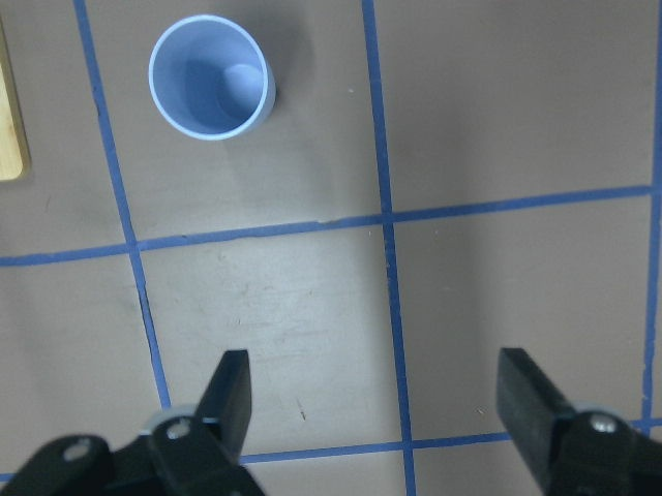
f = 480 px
Say the depth of the spot at (2, 324).
47.1cm
Would you say the spot at (192, 203) sits under 60cm away from the camera?
Yes
How far away does the spot at (532, 80) sit from the point where this was shot?
40.8cm
What is the direct line distance between the spot at (248, 192) and the spot at (384, 173)?
12.3cm
distance camera the spot at (384, 173)
42.9cm
Guess how far the spot at (248, 192) is from the lens.
43.6cm
Determine whether the spot at (142, 31) is positioned at a distance of less than 90cm from the camera.
Yes
